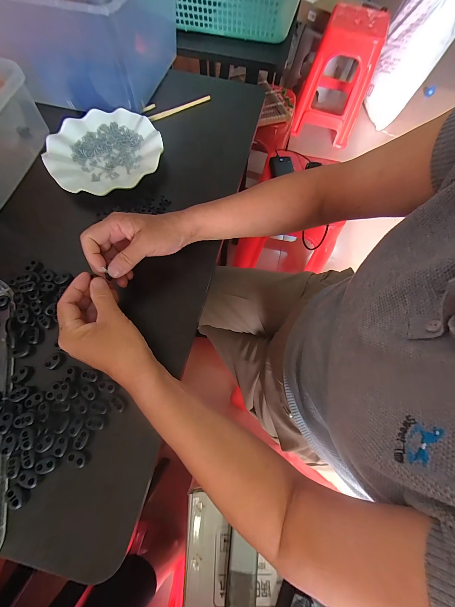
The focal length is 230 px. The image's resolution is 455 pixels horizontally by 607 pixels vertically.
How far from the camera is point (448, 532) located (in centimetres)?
12.4

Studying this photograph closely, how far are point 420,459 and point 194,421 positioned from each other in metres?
0.18

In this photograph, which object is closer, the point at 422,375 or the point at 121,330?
the point at 422,375

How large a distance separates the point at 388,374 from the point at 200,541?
551 millimetres

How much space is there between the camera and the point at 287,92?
3.235ft

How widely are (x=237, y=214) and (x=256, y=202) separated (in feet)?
0.10

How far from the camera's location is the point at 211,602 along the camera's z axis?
0.44m

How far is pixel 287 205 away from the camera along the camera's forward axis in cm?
32.8

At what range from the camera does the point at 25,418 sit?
0.26 metres

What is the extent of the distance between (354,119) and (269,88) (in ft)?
2.66

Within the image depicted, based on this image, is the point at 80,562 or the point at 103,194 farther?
the point at 103,194

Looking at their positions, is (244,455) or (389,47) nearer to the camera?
(244,455)

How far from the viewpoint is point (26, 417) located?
25.5 centimetres

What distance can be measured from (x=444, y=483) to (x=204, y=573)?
555mm

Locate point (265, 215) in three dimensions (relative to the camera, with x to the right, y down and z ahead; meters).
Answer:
(0.054, -0.125, 0.328)

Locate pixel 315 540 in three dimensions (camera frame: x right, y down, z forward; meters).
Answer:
(0.067, 0.180, 0.176)

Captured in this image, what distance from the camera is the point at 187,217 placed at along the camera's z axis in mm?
295

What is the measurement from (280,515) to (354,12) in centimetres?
200.4

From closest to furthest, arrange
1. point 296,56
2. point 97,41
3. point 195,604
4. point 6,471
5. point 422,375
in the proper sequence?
1. point 422,375
2. point 6,471
3. point 97,41
4. point 195,604
5. point 296,56

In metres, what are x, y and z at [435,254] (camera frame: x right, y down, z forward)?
(0.182, -0.043, 0.203)

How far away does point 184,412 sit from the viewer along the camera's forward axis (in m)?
0.23

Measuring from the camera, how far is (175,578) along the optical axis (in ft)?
2.34

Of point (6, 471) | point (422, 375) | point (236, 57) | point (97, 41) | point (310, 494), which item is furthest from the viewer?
point (236, 57)
